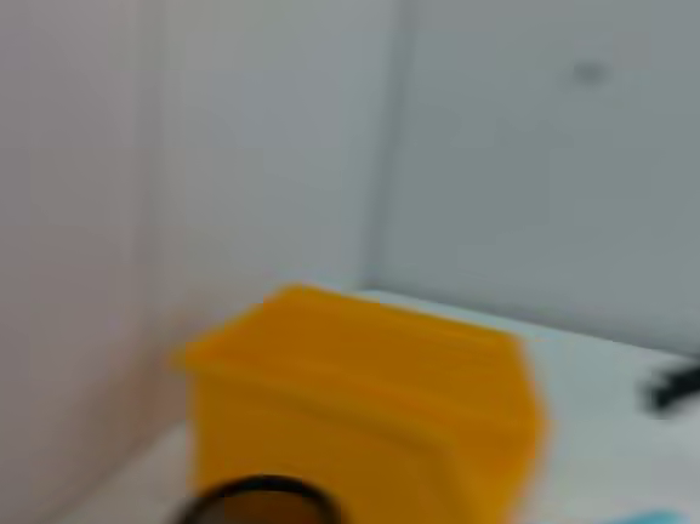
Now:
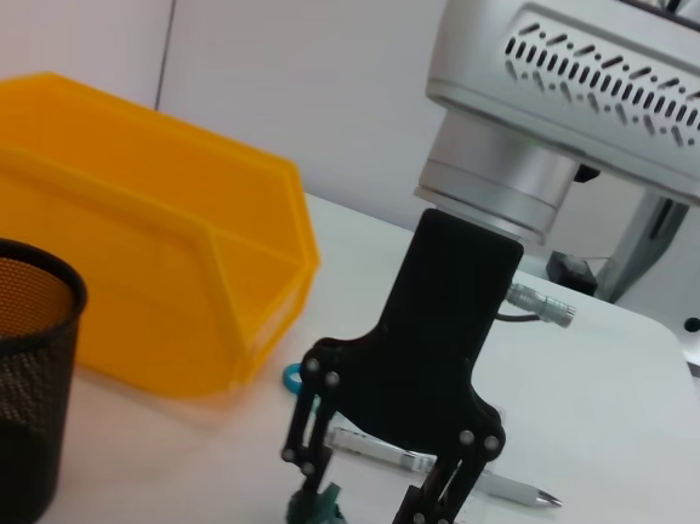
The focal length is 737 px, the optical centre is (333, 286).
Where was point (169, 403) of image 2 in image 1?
out of view
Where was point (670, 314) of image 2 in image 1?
out of view
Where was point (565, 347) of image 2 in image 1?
out of view
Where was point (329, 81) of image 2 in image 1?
[536, 209]
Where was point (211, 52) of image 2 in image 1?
[419, 200]
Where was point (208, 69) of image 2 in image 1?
[417, 216]
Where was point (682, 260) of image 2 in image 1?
out of view
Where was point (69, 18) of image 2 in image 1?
[300, 212]
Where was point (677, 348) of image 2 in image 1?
out of view
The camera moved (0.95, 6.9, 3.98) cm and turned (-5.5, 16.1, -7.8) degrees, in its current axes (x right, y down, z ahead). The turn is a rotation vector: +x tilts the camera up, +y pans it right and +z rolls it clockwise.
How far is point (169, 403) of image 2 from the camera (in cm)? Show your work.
In image 1: out of view, so can't triangulate
Depth ≈ 41.7 cm
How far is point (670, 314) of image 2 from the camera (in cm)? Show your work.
In image 1: out of view, so can't triangulate
Depth ≈ 191.5 cm
